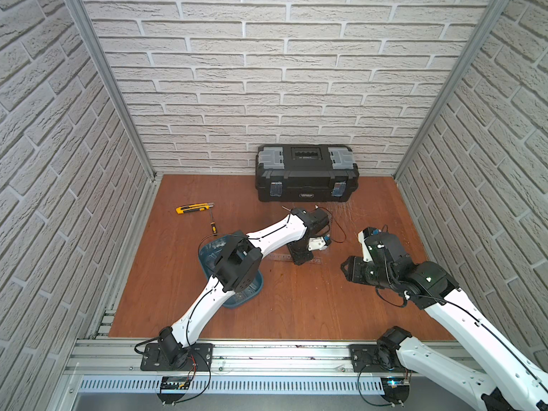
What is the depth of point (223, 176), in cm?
123.8
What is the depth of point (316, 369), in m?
0.750
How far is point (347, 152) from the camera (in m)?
1.074
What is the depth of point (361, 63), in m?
0.873
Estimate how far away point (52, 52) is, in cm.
66.9
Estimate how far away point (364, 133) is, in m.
1.100
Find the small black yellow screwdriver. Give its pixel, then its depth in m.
(214, 229), 1.022 m
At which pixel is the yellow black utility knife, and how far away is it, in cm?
(196, 206), 110.7 cm
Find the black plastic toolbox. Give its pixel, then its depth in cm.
(303, 172), 99.5 cm
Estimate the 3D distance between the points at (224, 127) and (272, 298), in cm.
69.3
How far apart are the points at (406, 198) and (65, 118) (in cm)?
133.6
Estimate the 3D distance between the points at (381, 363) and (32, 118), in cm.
109.5
